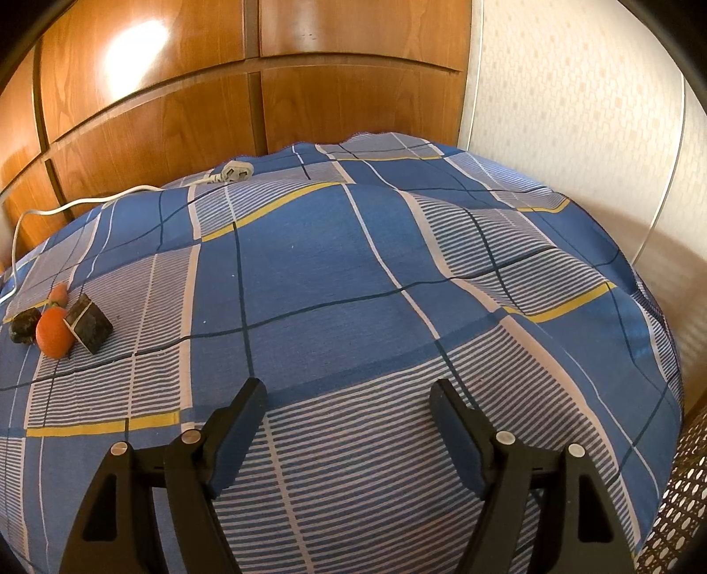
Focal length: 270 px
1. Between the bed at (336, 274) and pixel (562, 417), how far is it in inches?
In the real scene, pixel (562, 417) and the bed at (336, 274) are separated by 6.0 inches, point to point.
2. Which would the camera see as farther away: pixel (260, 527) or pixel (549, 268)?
Given pixel (260, 527) and pixel (549, 268), the farther one from the lens is pixel (549, 268).
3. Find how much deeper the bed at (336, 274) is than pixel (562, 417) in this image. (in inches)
From the camera, the bed at (336, 274) is more distant than pixel (562, 417) by 3.5 inches.
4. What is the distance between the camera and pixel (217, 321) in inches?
Pixel (217, 321) lies at roughly 5.8 inches from the camera.
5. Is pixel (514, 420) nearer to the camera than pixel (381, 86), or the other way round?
Measured from the camera, the closer of pixel (381, 86) and pixel (514, 420) is pixel (514, 420).
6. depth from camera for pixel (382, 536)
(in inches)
Looking through the camera, pixel (382, 536) is about 2.9 inches away.
